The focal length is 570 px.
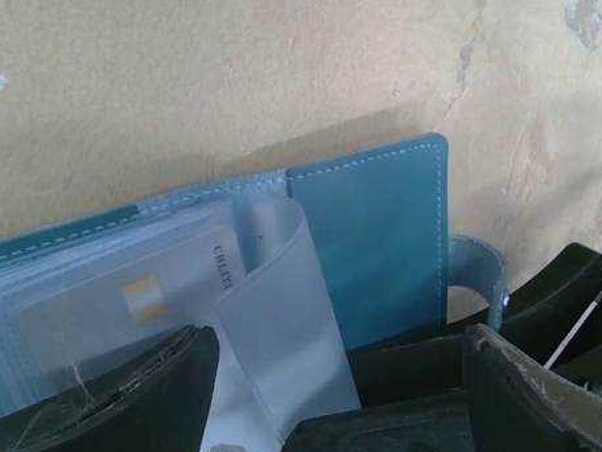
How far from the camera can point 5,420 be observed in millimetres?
86

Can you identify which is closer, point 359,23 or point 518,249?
point 359,23

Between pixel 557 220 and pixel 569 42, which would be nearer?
pixel 569 42

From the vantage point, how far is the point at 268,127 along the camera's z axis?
0.552 feet

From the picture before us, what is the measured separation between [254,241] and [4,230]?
0.06 meters

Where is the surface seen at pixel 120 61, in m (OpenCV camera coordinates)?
(-0.042, -0.039, 0.142)

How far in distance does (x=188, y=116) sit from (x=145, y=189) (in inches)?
0.86

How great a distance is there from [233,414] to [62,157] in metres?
0.08

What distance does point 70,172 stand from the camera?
141 millimetres

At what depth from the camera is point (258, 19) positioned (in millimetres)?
158

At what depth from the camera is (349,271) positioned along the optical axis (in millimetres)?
178

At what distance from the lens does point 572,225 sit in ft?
0.93

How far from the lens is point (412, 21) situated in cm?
18.8

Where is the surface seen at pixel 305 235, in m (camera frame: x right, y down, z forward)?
(0.002, 0.003, 0.156)

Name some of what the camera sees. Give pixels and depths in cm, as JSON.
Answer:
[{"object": "silvery-grey credit card", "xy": [115, 311], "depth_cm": 14.1}, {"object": "holder", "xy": [379, 217], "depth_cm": 18.0}]

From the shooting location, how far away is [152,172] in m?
0.15

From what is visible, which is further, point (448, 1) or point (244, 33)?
point (448, 1)
